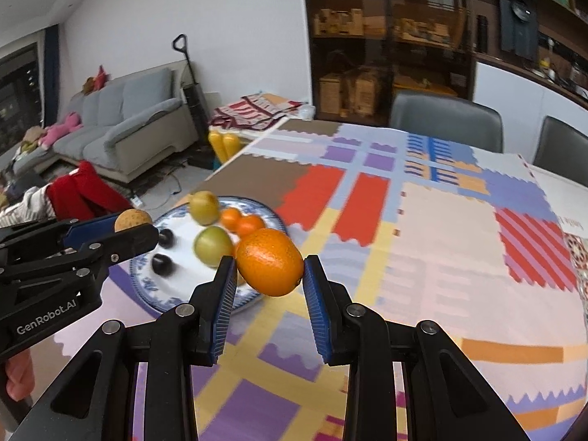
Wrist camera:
breadth of the orange at x=269, y=261: 2.8 centimetres.
the orange at x=269, y=261 distance from lens: 11.0 centimetres.
straight-line distance the orange at x=269, y=261 to the blue-and-white plate at x=162, y=292: 21.5 centimetres.
